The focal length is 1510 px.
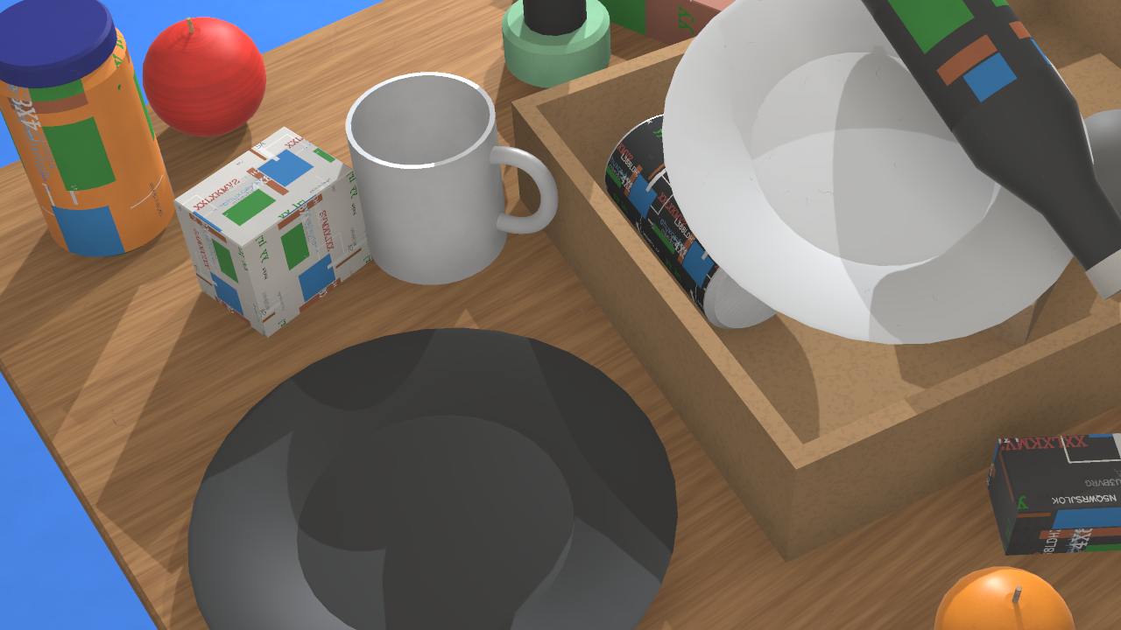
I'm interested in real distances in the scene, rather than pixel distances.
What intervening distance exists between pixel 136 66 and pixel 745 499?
1761mm

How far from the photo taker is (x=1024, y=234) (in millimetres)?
793

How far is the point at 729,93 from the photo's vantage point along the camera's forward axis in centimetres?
82.0

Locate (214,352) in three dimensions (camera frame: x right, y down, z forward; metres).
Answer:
(-0.194, 0.021, 0.848)

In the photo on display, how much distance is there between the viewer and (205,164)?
0.958 meters

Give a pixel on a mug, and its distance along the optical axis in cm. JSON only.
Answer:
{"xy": [440, 199], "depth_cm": 82.9}

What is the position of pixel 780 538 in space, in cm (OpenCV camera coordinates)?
(10.6, 10.8, 73.0)

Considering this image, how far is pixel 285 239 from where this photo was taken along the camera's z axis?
0.823 metres

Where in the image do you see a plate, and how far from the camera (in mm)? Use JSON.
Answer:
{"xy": [843, 181], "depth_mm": 808}

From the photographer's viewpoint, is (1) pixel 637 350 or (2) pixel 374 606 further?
(1) pixel 637 350

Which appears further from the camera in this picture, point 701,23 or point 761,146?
point 701,23

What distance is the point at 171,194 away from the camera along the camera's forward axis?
0.916m

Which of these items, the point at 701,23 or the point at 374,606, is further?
the point at 701,23

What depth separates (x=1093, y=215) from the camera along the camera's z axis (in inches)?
30.00

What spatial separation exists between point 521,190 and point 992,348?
0.951 ft

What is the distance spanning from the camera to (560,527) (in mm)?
751

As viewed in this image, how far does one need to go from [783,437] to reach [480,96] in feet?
0.926

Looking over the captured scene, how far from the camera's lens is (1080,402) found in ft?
2.520

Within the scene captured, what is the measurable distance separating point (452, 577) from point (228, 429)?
0.161 metres
